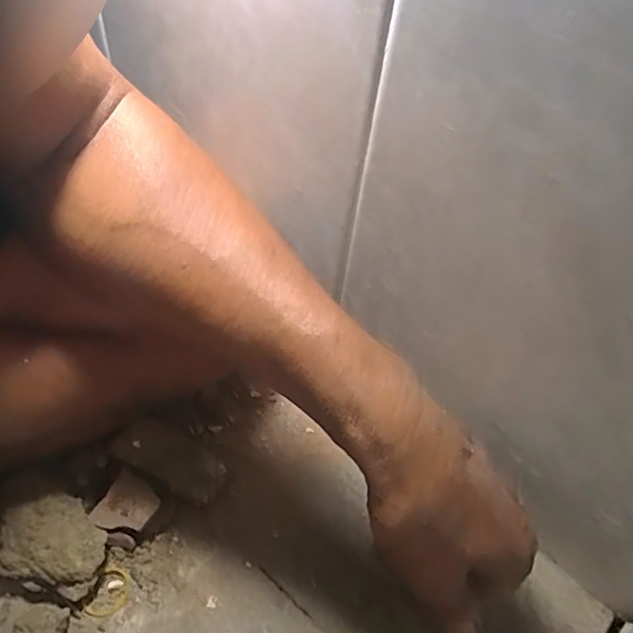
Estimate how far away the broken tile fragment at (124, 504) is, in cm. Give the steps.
Endpoints: (141, 478), (104, 529)
Real span: about 4.4 cm
Apparent span = sqrt((141 - 104)^2 + (529 - 478)^2) = 63 px
Focal length: about 570 px
Depth = focal length * real span / apparent span = 570 * 4.4 / 63 = 39.8 cm
